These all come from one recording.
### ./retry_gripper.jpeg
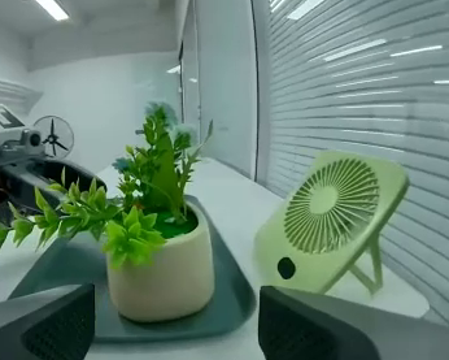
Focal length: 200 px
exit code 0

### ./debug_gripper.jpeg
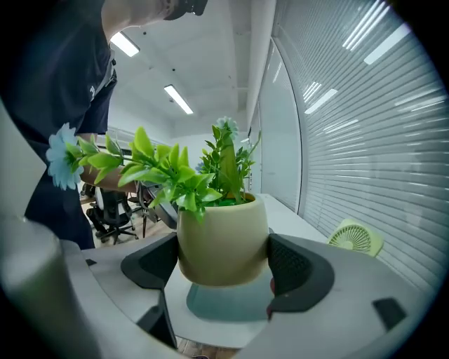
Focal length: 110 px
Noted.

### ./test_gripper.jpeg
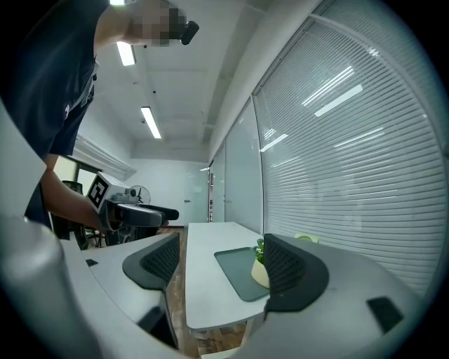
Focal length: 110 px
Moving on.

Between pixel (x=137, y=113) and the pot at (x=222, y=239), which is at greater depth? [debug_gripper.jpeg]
pixel (x=137, y=113)
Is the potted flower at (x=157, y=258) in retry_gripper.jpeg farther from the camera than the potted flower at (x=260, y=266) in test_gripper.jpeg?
no
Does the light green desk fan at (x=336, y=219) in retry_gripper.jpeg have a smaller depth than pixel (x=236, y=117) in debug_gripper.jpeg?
yes
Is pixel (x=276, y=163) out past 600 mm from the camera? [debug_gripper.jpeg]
yes
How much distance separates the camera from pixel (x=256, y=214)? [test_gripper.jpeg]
950 mm
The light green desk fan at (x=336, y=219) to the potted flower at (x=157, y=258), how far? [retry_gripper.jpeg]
168 mm
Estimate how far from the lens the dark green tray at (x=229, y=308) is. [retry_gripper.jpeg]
163 mm
